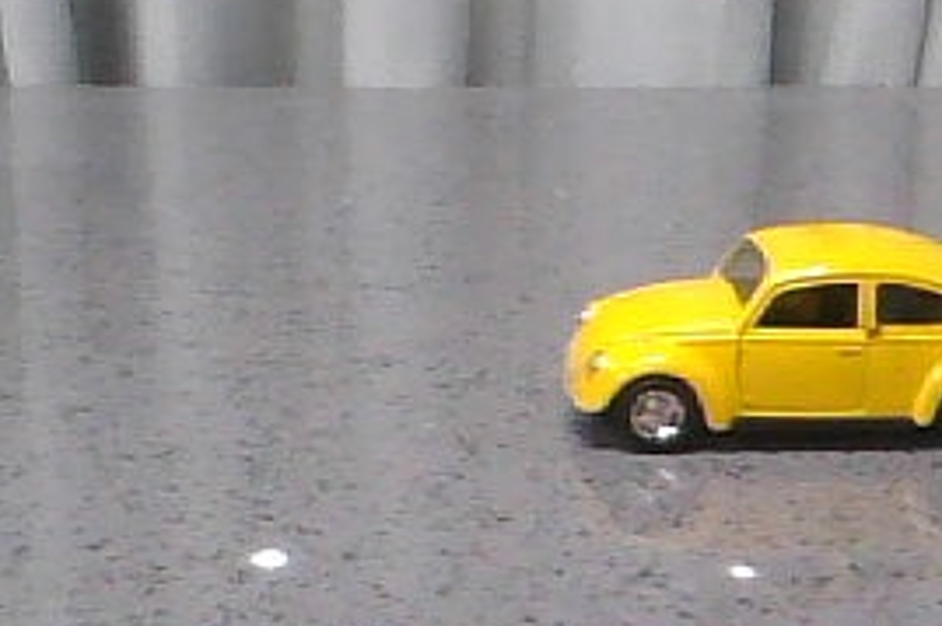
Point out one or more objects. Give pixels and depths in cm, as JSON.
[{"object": "yellow toy beetle car", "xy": [835, 316], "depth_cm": 35.4}]
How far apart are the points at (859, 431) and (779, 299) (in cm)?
3.3
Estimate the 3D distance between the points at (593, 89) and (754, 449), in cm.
44.4
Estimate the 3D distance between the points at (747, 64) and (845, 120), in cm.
5.0
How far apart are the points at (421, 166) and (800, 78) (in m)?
0.18
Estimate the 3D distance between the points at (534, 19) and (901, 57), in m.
0.17
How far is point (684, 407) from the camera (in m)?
0.36
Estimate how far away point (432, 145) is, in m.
0.76
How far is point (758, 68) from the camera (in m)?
0.76
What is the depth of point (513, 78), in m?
0.83
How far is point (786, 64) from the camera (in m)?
0.78
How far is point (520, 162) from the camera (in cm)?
84.3
